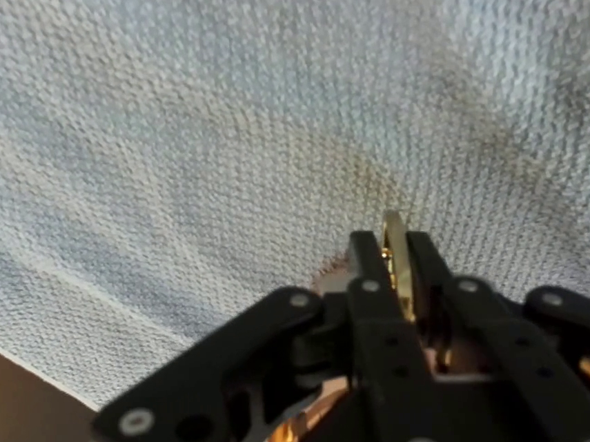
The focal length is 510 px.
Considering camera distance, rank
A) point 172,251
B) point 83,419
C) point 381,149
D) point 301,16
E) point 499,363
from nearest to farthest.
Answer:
1. point 499,363
2. point 301,16
3. point 381,149
4. point 172,251
5. point 83,419

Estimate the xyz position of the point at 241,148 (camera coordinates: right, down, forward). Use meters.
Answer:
(-0.020, -0.027, 0.191)

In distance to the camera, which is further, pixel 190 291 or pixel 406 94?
pixel 190 291

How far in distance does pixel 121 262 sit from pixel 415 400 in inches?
7.14

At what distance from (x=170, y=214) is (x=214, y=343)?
0.117m

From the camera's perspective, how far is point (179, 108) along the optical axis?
18.3 cm

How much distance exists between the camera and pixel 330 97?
0.175m

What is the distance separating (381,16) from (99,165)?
0.120m

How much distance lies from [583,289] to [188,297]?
17.8cm

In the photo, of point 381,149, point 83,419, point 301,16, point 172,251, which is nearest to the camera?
point 301,16

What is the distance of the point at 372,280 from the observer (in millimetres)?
131

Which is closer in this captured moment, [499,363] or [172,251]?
[499,363]

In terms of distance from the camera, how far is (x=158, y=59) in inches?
6.77

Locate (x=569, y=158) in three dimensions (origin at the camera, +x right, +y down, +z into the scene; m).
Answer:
(0.097, -0.022, 0.178)

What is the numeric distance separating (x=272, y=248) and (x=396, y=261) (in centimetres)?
7.3

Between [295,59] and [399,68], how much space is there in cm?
3.5

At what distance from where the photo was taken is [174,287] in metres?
0.240

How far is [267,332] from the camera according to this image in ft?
0.353

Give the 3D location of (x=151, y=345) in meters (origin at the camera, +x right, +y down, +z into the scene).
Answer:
(-0.075, 0.065, 0.267)

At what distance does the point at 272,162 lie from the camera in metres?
0.193

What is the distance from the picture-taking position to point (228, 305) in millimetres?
244

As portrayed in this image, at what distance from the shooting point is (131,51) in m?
0.171
